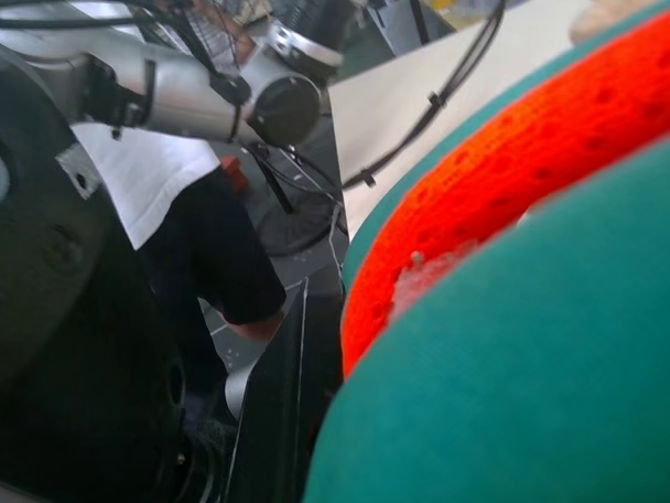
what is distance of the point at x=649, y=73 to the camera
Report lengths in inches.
2.5 inches
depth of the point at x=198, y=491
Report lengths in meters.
0.308 meters
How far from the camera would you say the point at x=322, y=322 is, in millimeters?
73 millimeters
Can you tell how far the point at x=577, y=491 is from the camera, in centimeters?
4.8 centimeters
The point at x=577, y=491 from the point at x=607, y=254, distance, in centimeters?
2.7 centimeters
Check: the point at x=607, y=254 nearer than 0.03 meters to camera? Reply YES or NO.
NO
